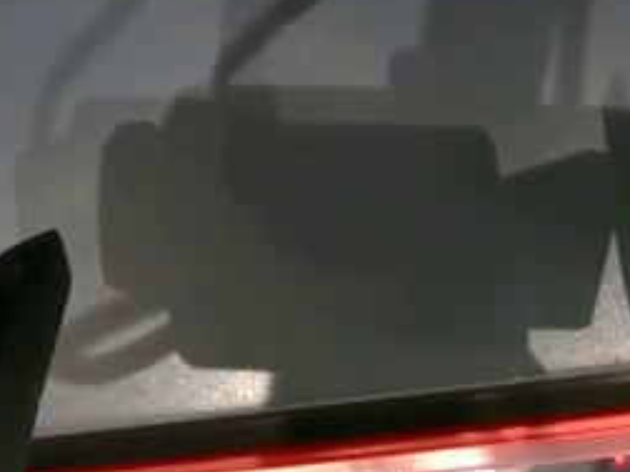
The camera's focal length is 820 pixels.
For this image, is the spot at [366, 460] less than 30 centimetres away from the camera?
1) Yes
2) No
1) Yes
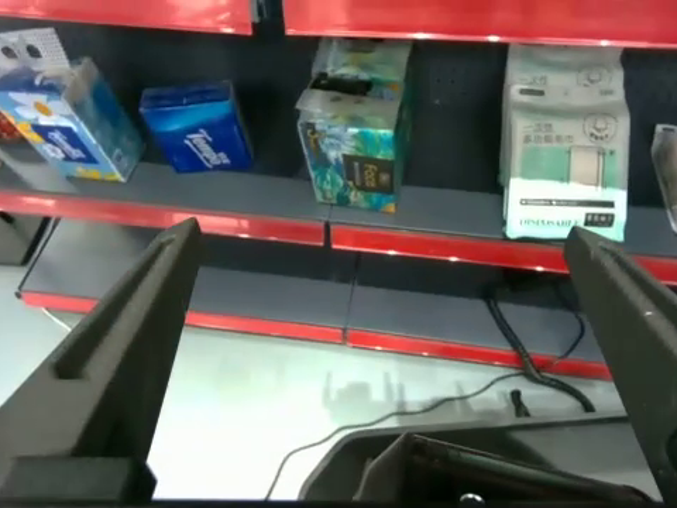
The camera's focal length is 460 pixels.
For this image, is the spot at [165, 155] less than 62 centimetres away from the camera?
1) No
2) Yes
1) No
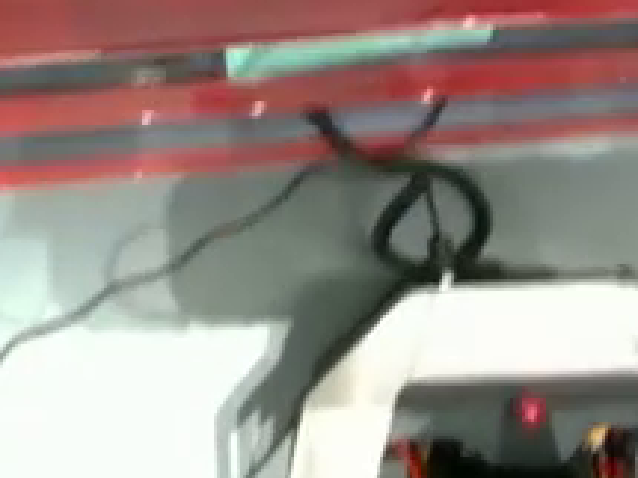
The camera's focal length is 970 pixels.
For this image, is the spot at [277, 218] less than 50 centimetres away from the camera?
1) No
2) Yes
1) No
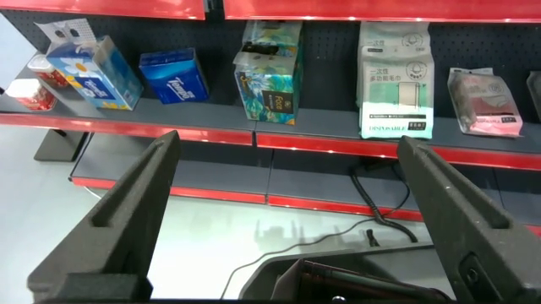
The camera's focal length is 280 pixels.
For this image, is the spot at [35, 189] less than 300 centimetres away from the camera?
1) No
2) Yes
2) Yes
